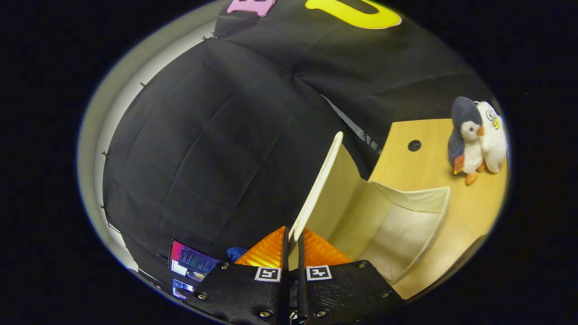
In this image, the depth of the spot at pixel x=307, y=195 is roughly 83 cm.
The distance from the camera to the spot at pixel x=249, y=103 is 65 cm.
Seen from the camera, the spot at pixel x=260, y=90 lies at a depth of 66 cm.
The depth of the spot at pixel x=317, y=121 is 78 cm.
